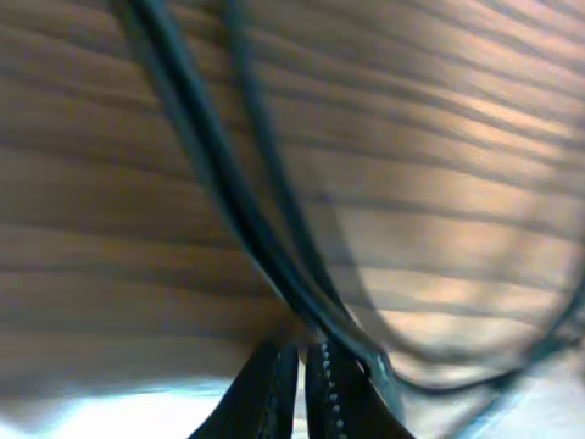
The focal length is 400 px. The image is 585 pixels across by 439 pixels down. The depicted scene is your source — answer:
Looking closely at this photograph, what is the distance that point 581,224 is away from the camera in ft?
0.413

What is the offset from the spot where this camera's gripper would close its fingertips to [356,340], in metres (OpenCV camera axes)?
(0.016, -0.002, 0.008)

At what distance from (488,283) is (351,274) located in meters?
0.048

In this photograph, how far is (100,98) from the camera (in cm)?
6.9

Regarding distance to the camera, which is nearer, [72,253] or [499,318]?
[72,253]

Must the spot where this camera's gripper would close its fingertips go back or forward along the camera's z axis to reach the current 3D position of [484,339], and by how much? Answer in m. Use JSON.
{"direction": "forward", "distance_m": 0.029}

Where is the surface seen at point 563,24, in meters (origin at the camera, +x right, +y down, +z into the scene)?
(0.071, -0.051, 0.101)

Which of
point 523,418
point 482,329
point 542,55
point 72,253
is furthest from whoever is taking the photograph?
point 523,418

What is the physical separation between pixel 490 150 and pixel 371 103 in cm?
3.9

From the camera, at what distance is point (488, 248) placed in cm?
11.3

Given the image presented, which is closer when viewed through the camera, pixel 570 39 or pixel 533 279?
pixel 570 39

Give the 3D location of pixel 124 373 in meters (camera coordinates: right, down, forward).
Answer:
(-0.036, 0.033, 0.085)

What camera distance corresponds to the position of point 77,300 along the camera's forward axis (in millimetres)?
77

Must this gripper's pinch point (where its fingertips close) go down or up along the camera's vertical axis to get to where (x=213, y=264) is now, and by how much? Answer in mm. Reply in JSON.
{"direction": "up", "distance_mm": 24}

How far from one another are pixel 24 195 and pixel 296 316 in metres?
0.061

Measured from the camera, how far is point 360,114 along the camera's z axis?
8.8 centimetres

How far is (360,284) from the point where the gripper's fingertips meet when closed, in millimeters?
24

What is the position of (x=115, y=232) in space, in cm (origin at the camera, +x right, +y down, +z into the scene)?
(-3.4, 0.2, 7.6)

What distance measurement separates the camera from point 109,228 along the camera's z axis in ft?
0.248

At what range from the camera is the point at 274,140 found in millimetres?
82

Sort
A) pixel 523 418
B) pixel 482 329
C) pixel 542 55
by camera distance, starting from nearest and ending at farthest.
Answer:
pixel 542 55 < pixel 482 329 < pixel 523 418

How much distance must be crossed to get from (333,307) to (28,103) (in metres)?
0.076

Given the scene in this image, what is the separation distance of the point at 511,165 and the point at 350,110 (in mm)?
53

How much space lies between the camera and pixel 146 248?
0.260 feet

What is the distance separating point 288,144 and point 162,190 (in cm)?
2.7

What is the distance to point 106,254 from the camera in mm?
77

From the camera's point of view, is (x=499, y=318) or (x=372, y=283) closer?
(x=372, y=283)
